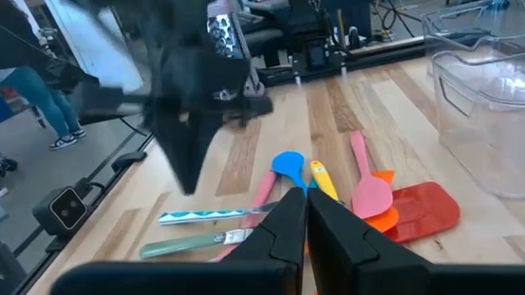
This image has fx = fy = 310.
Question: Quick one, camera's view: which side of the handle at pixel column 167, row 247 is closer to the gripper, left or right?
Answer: Right

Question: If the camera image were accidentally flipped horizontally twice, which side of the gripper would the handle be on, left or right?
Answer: Left

